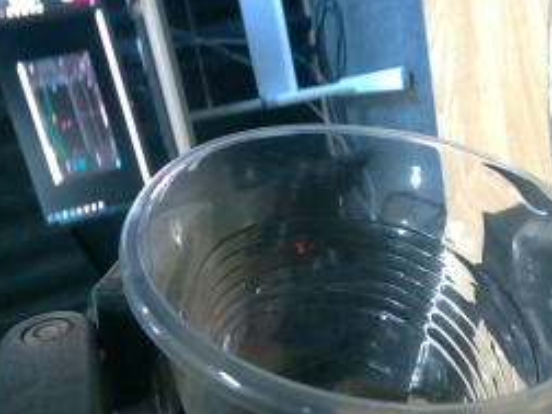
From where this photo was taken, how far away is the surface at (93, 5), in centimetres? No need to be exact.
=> 160 centimetres.
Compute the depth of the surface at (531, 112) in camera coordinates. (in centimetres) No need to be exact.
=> 32 centimetres.
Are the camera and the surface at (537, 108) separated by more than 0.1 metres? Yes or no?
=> Yes.
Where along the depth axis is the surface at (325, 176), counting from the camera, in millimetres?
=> 135 millimetres.
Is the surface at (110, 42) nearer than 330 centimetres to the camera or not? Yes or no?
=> Yes.
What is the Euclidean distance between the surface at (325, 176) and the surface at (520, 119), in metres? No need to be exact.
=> 0.26 metres.
